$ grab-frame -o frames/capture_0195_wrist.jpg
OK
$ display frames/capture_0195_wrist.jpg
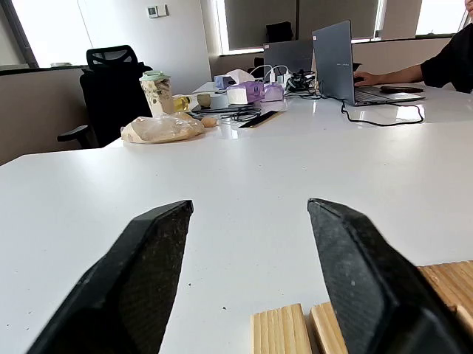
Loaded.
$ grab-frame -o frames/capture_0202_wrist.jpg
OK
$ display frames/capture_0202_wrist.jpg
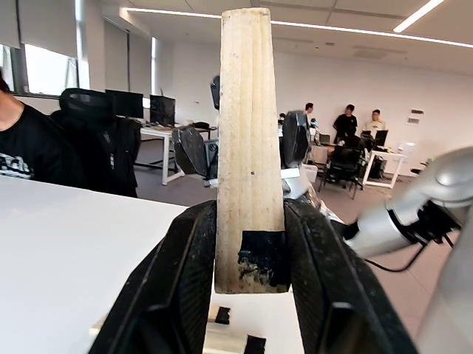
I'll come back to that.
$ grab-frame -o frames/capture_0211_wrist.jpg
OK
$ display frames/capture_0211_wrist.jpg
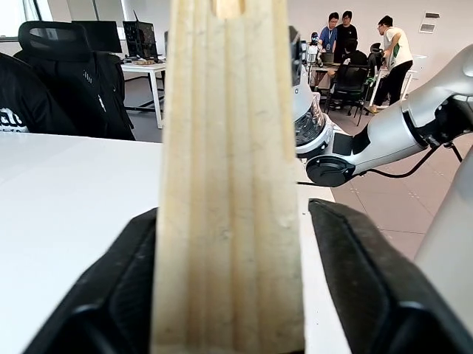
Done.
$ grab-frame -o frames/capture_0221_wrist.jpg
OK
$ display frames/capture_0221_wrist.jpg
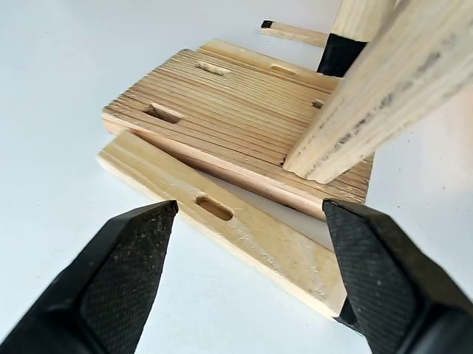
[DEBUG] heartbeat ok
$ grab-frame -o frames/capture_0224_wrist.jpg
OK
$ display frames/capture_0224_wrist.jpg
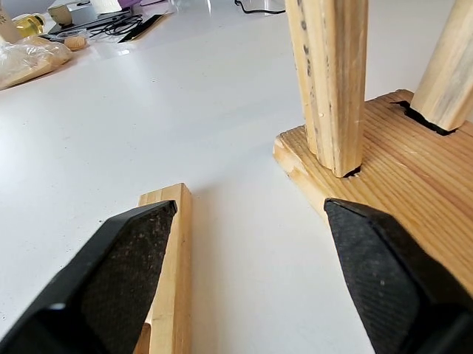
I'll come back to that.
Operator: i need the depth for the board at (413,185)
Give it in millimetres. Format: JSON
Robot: {"estimate_mm": 146}
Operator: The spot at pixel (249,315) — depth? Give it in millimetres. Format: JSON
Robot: {"estimate_mm": 129}
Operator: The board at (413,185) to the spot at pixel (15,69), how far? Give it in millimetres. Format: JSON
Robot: {"estimate_mm": 644}
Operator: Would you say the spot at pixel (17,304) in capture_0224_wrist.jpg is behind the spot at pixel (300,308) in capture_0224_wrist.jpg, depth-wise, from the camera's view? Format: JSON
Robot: {"estimate": true}
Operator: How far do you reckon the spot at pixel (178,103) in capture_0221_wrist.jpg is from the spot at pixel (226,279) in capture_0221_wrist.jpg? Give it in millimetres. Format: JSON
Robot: {"estimate_mm": 159}
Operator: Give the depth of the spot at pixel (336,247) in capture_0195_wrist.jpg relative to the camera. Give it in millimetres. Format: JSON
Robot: {"estimate_mm": 73}
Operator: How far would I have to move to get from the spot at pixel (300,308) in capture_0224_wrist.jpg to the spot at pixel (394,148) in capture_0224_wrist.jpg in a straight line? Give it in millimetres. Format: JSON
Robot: {"estimate_mm": 137}
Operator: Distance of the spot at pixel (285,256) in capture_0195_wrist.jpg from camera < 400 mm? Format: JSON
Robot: {"estimate": true}
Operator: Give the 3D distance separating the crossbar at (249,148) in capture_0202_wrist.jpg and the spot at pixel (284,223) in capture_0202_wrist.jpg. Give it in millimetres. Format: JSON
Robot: {"estimate_mm": 36}
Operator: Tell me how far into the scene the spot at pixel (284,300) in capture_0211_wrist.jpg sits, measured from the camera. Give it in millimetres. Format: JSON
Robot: {"estimate_mm": 65}
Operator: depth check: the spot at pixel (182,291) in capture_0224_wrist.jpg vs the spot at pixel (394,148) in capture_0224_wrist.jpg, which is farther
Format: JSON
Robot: {"estimate": "spot at pixel (394,148) in capture_0224_wrist.jpg"}
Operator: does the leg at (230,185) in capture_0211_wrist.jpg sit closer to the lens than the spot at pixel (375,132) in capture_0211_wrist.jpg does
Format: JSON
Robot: {"estimate": true}
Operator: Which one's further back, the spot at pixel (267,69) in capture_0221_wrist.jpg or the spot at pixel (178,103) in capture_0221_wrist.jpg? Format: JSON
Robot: {"estimate": "spot at pixel (267,69) in capture_0221_wrist.jpg"}
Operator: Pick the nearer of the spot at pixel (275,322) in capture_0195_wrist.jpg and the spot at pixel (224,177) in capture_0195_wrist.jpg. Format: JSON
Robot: {"estimate": "spot at pixel (275,322) in capture_0195_wrist.jpg"}
